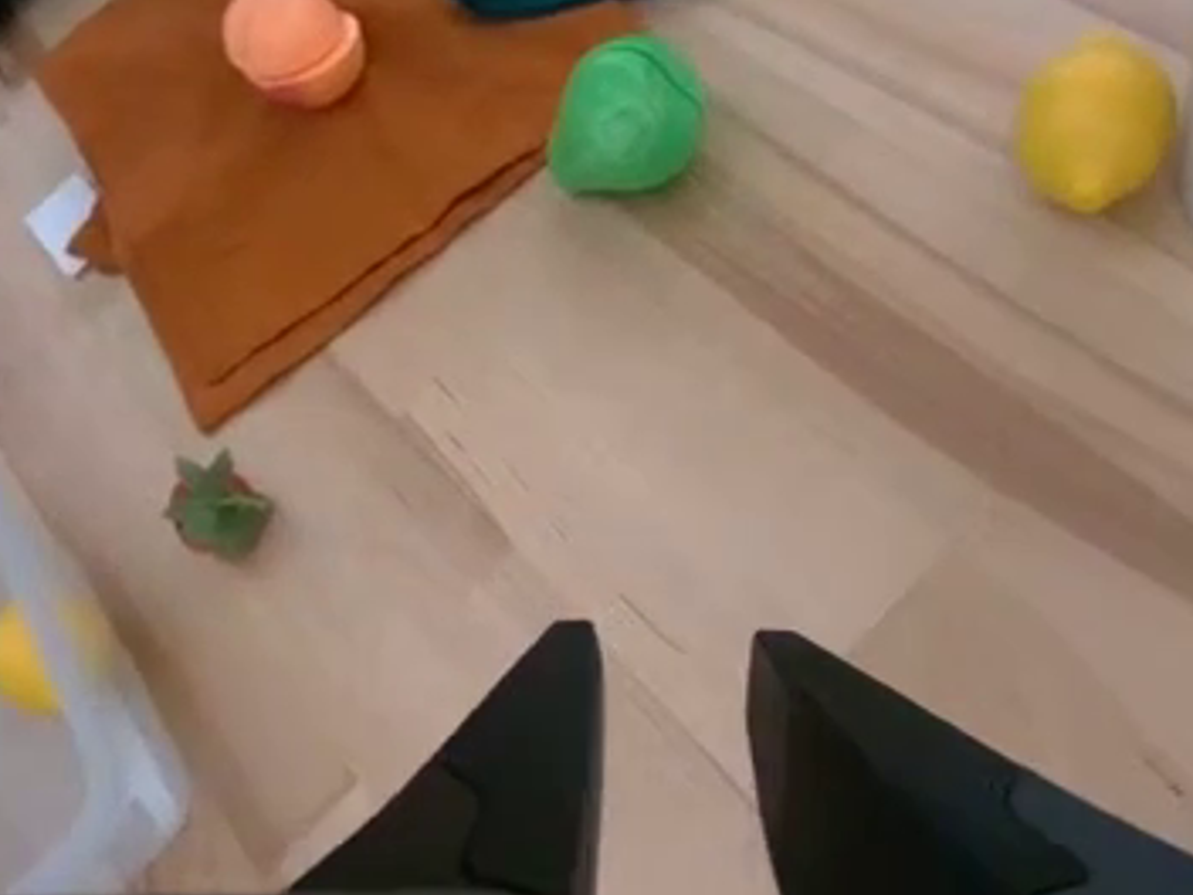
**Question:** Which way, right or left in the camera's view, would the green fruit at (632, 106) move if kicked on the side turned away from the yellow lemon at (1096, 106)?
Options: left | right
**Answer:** right

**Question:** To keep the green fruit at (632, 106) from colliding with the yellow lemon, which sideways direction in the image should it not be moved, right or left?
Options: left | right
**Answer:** right

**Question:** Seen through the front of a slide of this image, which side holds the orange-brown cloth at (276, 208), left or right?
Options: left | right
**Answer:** left

